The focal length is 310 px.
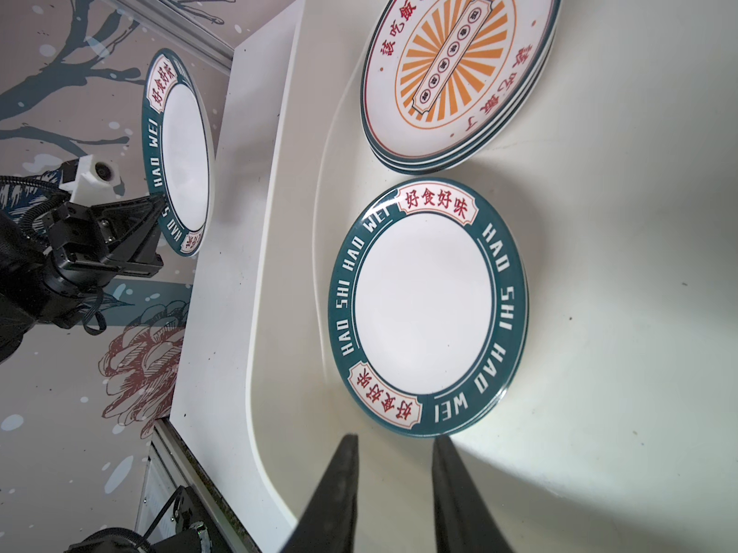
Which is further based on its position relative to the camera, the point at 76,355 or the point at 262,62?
the point at 76,355

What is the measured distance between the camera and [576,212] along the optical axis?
184mm

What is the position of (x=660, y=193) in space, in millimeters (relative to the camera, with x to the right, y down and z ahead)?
(160, -42, 156)

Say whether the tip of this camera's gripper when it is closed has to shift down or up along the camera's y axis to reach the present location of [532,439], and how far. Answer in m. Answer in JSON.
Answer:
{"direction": "down", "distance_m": 0.047}

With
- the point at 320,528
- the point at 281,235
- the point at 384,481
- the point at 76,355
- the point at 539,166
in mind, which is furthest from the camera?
the point at 76,355

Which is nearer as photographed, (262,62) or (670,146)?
(670,146)

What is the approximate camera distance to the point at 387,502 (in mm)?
225

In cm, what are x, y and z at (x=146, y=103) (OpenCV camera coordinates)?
(-24.0, -17.6, 35.7)

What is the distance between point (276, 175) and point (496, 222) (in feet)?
0.623

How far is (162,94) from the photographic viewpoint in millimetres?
339

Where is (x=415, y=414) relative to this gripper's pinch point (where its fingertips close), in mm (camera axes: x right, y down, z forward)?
(27, 44, 128)

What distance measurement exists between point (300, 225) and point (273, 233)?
0.026 meters

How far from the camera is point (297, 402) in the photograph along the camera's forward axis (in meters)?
0.285

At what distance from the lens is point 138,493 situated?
0.695 m

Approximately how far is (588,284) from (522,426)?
0.310 ft

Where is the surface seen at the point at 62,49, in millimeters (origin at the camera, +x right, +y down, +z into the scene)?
(-493, -344, 542)

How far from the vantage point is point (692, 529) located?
134 mm

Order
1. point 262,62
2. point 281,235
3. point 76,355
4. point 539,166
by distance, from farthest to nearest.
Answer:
point 76,355 → point 262,62 → point 281,235 → point 539,166

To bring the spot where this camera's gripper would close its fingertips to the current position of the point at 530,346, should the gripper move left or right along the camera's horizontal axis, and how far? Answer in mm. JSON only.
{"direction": "right", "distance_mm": 99}

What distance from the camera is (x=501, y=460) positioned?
201 mm

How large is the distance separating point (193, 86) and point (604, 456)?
0.398m

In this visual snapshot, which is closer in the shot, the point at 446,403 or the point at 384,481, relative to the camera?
the point at 446,403

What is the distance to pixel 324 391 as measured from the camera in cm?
30.5

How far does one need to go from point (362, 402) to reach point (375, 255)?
117 mm

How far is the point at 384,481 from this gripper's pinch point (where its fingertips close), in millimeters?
178

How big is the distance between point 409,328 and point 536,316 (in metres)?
0.096

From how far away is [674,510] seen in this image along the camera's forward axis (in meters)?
0.140
